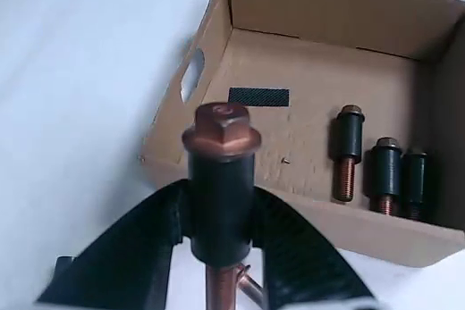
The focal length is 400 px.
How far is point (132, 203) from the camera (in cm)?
30.2
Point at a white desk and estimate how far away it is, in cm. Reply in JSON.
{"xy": [49, 30], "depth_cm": 40.6}
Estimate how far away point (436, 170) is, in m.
0.28
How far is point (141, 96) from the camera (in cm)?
35.5
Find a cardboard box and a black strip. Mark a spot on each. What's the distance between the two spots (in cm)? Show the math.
Cardboard box: at (334, 4), depth ≈ 33.3 cm
Black strip: at (258, 97), depth ≈ 34.4 cm
Difference across the image ≈ 9.8 cm
Depth difference = 34.4 − 33.3 = 1.1 cm
Straight-line distance = √(difference across the image² + depth difference²) = √(9.8² + 1.1²) = 9.9 cm
